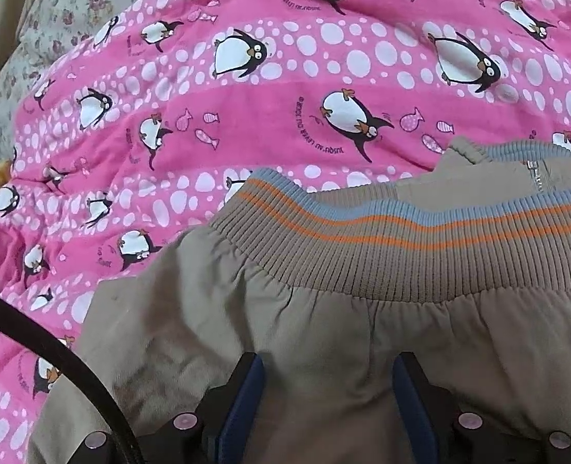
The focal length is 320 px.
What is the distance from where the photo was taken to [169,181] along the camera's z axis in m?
0.273

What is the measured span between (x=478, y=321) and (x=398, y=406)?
0.041m

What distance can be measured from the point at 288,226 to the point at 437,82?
16.8cm

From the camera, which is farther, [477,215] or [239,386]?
[477,215]

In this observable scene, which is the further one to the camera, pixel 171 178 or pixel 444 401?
pixel 171 178

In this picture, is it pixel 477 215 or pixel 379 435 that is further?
pixel 477 215

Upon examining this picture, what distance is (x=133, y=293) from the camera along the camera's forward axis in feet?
0.377

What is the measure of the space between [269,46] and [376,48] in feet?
0.285

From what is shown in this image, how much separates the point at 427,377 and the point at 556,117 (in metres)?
0.242

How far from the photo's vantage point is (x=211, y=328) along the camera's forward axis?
11.6 centimetres

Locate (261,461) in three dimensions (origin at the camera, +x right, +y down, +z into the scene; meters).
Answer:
(-0.010, 0.069, 0.079)

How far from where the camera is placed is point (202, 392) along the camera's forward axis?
9.2 centimetres

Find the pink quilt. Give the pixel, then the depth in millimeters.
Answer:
[276,103], 242 millimeters

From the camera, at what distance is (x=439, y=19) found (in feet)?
0.609

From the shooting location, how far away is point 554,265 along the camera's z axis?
0.285 feet

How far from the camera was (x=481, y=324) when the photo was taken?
91mm

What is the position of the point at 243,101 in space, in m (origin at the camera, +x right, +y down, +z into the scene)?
(-0.037, -0.109, 0.248)

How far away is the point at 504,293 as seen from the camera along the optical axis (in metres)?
0.092
